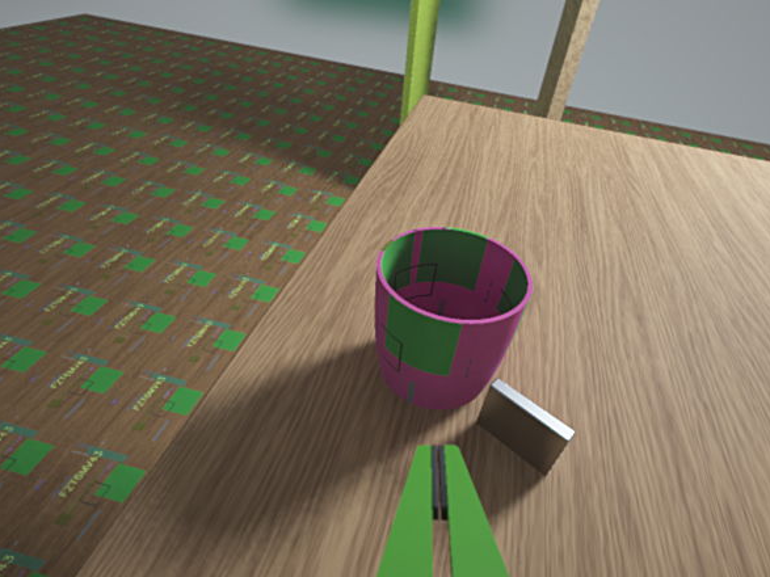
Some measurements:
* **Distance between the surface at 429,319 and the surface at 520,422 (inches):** 3
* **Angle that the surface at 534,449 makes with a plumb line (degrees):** 0
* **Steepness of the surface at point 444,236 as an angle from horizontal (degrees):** 89
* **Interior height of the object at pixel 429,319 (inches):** 3
